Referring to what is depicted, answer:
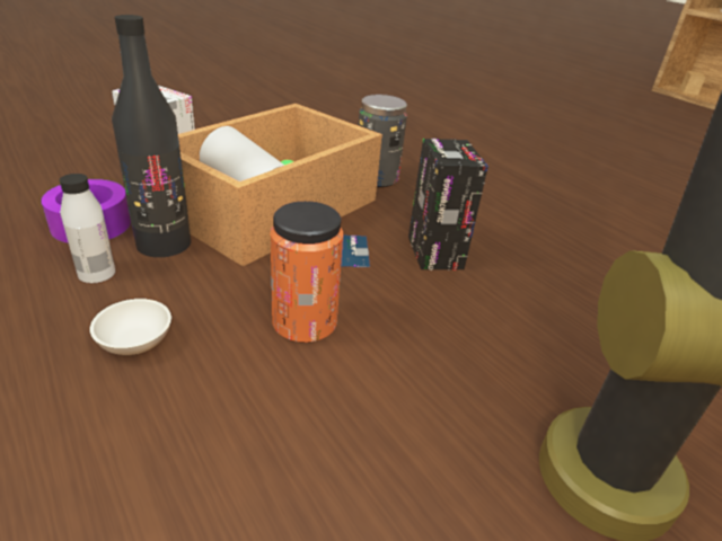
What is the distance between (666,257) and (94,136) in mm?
1061

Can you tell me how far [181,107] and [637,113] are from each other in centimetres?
129.4

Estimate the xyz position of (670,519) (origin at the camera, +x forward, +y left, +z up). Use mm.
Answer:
(432, -254, -204)

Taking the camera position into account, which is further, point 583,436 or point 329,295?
point 329,295

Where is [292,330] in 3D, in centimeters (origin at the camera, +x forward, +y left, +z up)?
(60.2, 7.8, -6.9)

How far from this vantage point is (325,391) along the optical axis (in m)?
0.557

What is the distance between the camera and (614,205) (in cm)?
99.3

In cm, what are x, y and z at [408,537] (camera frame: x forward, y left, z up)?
(43.5, -4.0, -22.0)

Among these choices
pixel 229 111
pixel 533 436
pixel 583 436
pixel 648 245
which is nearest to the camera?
pixel 583 436

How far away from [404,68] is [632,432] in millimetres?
1547

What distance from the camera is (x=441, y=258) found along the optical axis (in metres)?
0.754

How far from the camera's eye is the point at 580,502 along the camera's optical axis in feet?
1.459

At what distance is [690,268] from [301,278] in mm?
351

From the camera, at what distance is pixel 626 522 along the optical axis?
0.429 metres

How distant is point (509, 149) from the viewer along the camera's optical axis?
1195 millimetres

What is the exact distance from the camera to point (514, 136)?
1268mm

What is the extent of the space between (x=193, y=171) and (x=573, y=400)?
0.555 metres

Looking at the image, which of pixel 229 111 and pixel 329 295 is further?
pixel 229 111

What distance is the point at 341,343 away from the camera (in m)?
0.621

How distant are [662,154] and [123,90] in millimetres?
1173

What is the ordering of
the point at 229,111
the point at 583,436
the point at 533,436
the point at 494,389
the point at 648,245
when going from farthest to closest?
the point at 229,111 > the point at 648,245 > the point at 494,389 > the point at 533,436 > the point at 583,436

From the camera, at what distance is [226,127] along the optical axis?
0.761 meters
